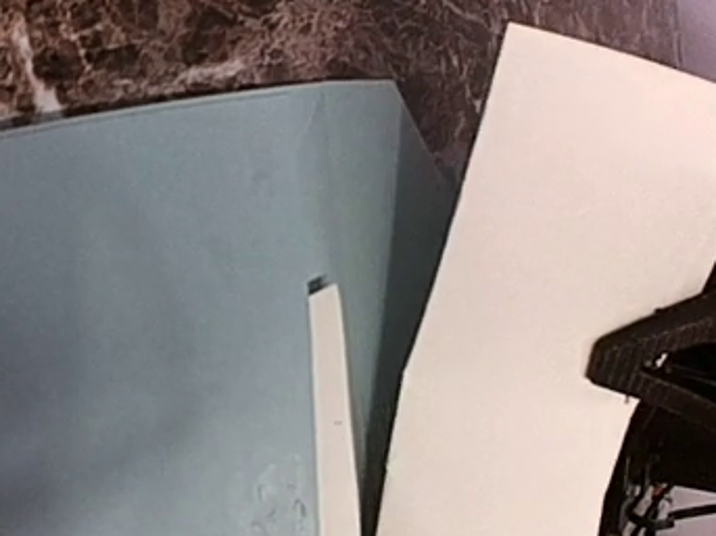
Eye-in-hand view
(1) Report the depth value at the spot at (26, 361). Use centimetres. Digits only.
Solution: 10.7
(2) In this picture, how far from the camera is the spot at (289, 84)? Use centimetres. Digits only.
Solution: 15.8
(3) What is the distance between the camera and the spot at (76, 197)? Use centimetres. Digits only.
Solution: 11.3
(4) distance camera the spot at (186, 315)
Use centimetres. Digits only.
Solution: 13.5
